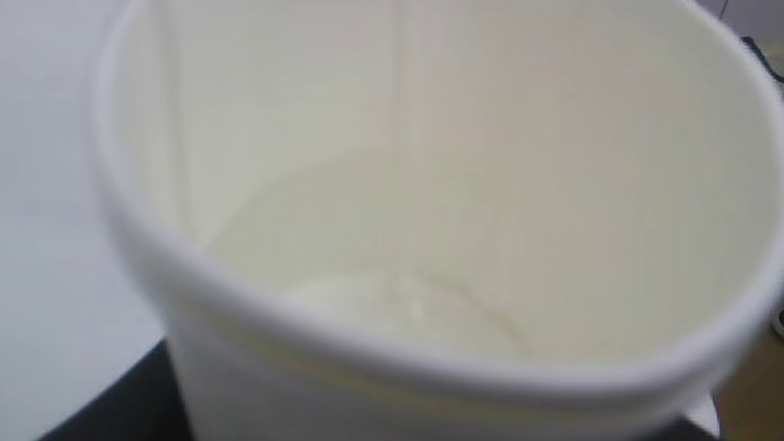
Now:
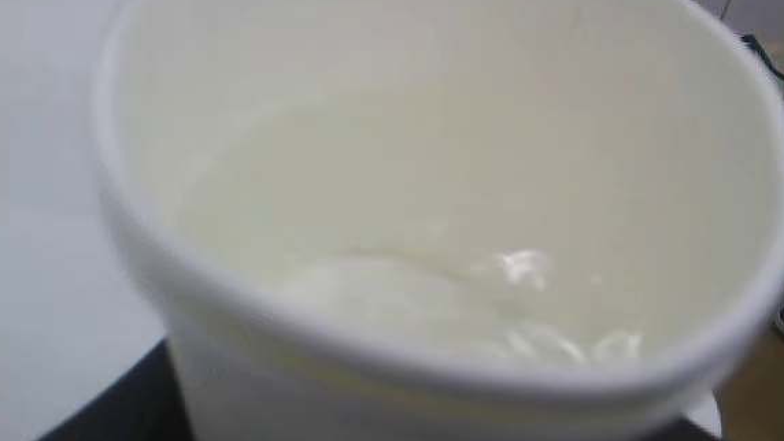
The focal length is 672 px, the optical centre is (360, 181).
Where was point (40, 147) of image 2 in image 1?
[30, 152]
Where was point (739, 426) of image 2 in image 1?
[739, 427]
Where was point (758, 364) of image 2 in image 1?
[757, 365]
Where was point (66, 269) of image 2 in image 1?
[54, 275]
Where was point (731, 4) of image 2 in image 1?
[729, 4]
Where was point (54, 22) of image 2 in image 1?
[46, 25]
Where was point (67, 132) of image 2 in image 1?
[58, 136]
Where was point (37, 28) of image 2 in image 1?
[29, 31]
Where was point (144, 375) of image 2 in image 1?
on the gripper
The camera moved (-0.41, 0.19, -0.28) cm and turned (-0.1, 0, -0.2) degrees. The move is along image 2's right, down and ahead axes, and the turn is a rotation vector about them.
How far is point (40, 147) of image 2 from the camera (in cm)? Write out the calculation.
Same point in image 1: (30, 152)
Lens distortion: small
Without the rotation = (30, 152) rotated by (0.1, 0, 0.2) degrees = (30, 150)
Parallax in x = 30 − 40 = -10 px
Pixels from centre = 30 − 360 = -330 px
Depth = (focal length × move right − pixels from centre × move ahead) / parallax = (672 × (-0.41) − (-330) × (-0.28)) / (-10) = (-275.52 − 92.4) / (-10) = -367.92 / (-10) = 36.8 cm
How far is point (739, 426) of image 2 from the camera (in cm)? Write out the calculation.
Same point in image 1: (739, 427)
Lens distortion: small
Without the rotation = (739, 427) rotated by (0.1, 0, 0.2) degrees = (738, 427)
Parallax in x = 738 − 739 = -1 px, too small to triangulate
Depth by eye ≈ 107.9 cm
